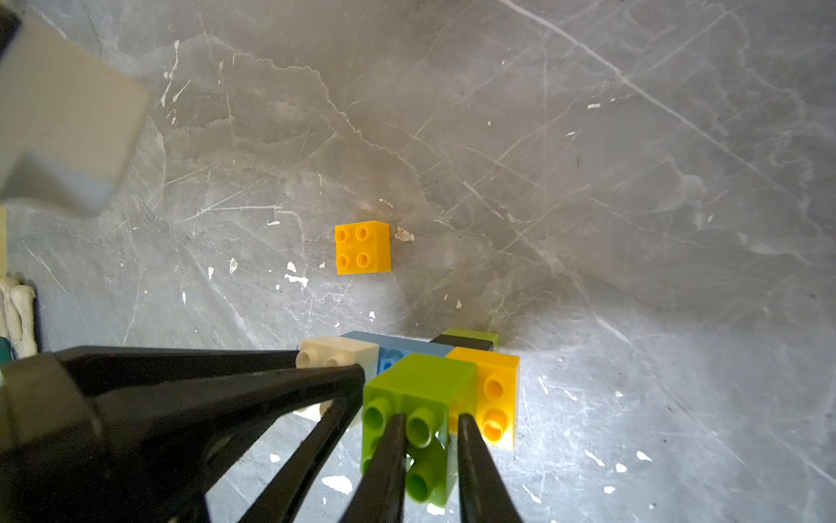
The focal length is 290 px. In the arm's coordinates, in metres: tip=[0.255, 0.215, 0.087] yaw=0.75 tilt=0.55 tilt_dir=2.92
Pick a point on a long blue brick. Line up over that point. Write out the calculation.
Long blue brick: at (396, 347)
Going straight down, the gripper lands at: (431, 428)
Gap right in the picture ≈ -0.029 m
Gap up in the picture ≈ 0.013 m
Picture right, in the arm's axes = (cos(yaw), sin(yaw)) = (cos(0.75), sin(0.75)) = (0.732, 0.682)
Picture up, in the arm's axes = (-sin(yaw), cos(yaw)) = (-0.682, 0.732)
Move = gap right × picture right + gap up × picture up = -0.029 × (0.732, 0.682) + 0.013 × (-0.682, 0.732) = (-0.030, -0.010) m
New position = tip + move = (0.255, 0.215) + (-0.030, -0.010) = (0.225, 0.205) m
Length of the move = √((-0.030)² + (-0.010)²) = 0.032 m
Lined up before moving (within 0.02 m)? 0.032 ≥ 0.02, so no
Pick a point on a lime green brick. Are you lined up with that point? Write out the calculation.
Lime green brick: at (477, 334)
Going straight down, the gripper lands at: (431, 428)
Gap right in the picture ≈ 0.002 m
Gap up in the picture ≈ 0.011 m
Picture right, in the arm's axes = (cos(yaw), sin(yaw)) = (cos(0.75), sin(0.75)) = (0.732, 0.682)
Picture up, in the arm's axes = (-sin(yaw), cos(yaw)) = (-0.682, 0.732)
Move = gap right × picture right + gap up × picture up = 0.002 × (0.732, 0.682) + 0.011 × (-0.682, 0.732) = (-0.006, 0.009) m
New position = tip + move = (0.255, 0.215) + (-0.006, 0.009) = (0.249, 0.224) m
Length of the move = √((-0.006)² + 0.009²) = 0.011 m
Lined up (within 0.02 m)? 0.011 < 0.02, so yes
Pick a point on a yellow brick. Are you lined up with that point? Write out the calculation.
Yellow brick: at (364, 255)
Going straight down, the gripper lands at: (431, 428)
Gap right in the picture ≈ -0.066 m
Gap up in the picture ≈ 0.053 m
Picture right, in the arm's axes = (cos(yaw), sin(yaw)) = (cos(0.75), sin(0.75)) = (0.732, 0.682)
Picture up, in the arm's axes = (-sin(yaw), cos(yaw)) = (-0.682, 0.732)
Move = gap right × picture right + gap up × picture up = -0.066 × (0.732, 0.682) + 0.053 × (-0.682, 0.732) = (-0.084, -0.006) m
New position = tip + move = (0.255, 0.215) + (-0.084, -0.006) = (0.171, 0.209) m
Length of the move = √((-0.084)² + (-0.006)²) = 0.084 m
Lined up (within 0.02 m)? 0.084 ≥ 0.02, so no
